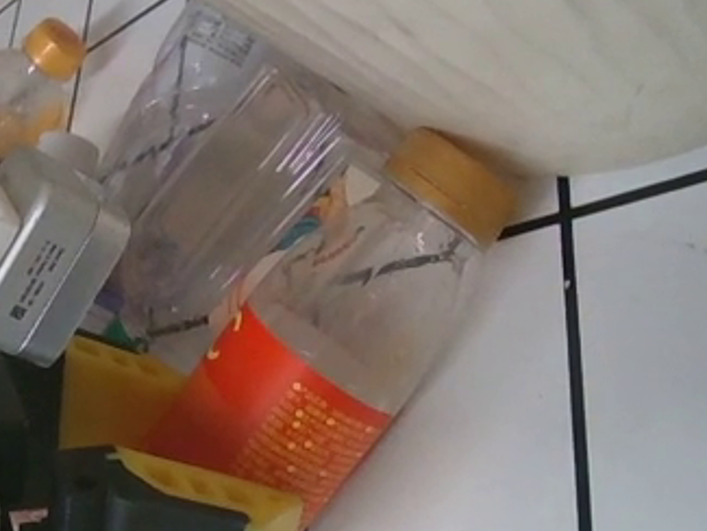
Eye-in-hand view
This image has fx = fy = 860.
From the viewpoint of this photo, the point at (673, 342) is twenty-three centimetres away.
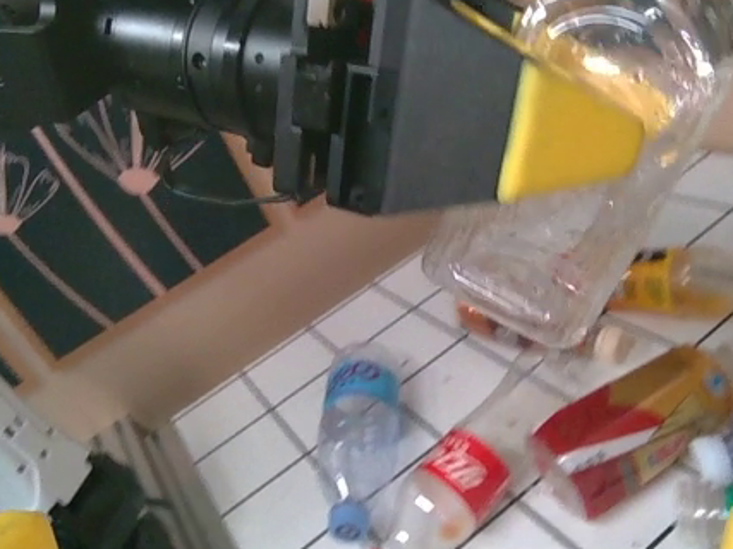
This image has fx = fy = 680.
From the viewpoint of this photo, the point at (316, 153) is twenty centimetres away.
